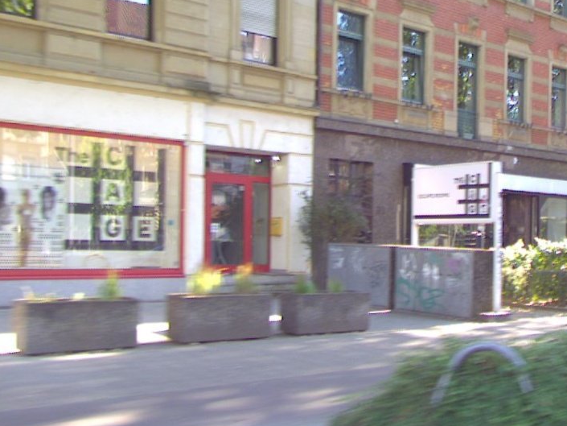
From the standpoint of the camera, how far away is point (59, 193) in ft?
53.5

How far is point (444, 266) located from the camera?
582 inches

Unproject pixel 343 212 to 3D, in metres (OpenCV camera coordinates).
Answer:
(1.37, -0.02, 17.81)

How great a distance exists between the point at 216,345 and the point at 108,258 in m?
7.87

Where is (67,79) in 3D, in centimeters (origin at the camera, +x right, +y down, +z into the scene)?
(-413, -246, 1589)

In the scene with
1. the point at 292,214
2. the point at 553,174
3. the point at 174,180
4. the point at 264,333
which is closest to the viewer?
the point at 264,333

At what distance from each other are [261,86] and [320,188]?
2.78 m

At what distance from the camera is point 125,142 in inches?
690

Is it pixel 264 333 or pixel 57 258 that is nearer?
pixel 264 333

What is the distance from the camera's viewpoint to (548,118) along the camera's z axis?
82.7 ft

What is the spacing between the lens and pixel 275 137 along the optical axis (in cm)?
1893

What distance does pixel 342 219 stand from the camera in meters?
18.2

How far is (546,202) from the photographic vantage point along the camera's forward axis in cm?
2716

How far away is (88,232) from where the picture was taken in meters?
17.1

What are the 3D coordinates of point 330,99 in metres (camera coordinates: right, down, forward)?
(1.21, -2.70, 19.99)

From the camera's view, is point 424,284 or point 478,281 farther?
point 424,284

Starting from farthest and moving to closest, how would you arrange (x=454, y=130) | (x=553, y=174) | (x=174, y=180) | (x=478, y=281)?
(x=553, y=174) → (x=454, y=130) → (x=174, y=180) → (x=478, y=281)

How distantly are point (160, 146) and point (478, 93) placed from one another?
10.4m

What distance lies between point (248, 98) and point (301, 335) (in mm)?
8285

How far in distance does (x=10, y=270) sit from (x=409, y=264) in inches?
296

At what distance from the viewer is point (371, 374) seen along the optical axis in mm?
8165

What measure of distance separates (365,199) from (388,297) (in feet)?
17.3
